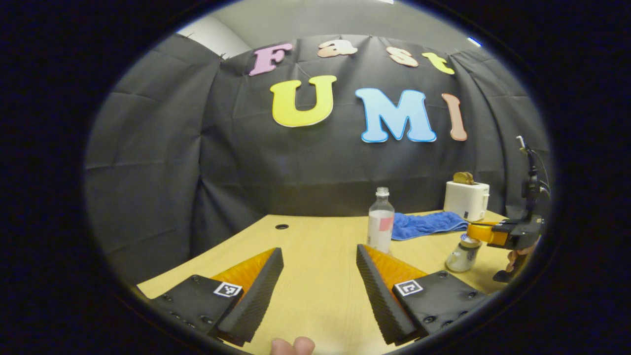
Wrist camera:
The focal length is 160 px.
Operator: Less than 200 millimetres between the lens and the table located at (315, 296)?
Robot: No.
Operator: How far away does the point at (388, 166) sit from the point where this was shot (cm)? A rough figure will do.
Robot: 64 centimetres.
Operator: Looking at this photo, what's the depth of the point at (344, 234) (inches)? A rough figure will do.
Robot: 21 inches.
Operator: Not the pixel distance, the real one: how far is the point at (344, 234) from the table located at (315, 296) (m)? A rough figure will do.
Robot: 0.32 metres.
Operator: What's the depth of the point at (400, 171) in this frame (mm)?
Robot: 635 millimetres.
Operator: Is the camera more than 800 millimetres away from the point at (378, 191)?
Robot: No.
